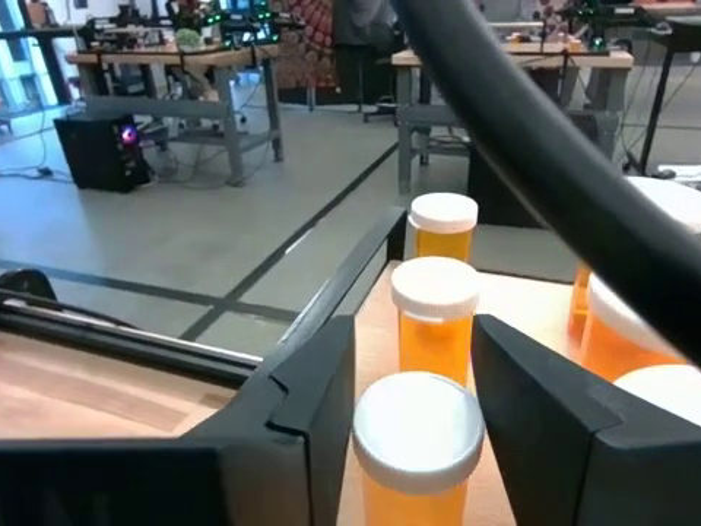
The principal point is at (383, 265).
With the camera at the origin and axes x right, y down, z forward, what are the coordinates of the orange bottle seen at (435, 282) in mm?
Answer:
(17, 6, 143)
